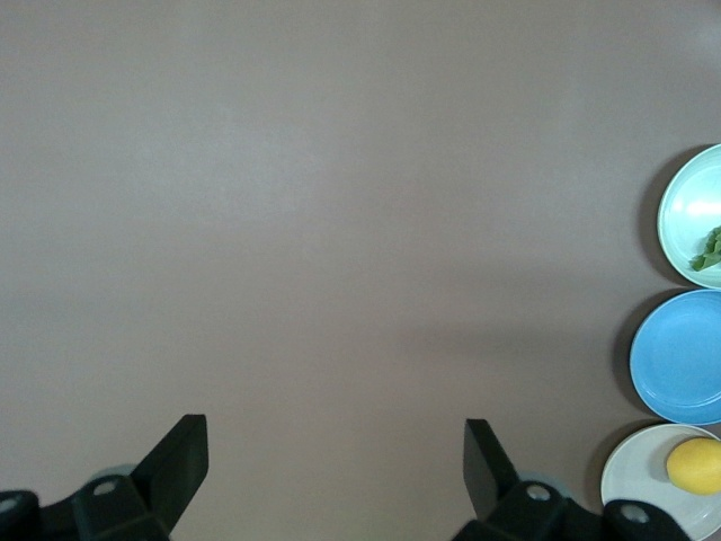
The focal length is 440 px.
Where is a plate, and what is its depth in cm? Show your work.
Position in the image: (677, 343)
Edges: (675, 296), (675, 420)
Size in pixels = 420 − 296 = 124 px
Real size ≈ 18.0 cm
Depth = focal length × real size ÷ size in pixels = 440 × 18.0 ÷ 124 = 63.9 cm
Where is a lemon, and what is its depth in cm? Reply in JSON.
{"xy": [694, 461], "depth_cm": 60.1}
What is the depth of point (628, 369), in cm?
63.4
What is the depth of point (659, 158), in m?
0.596
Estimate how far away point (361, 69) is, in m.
0.590
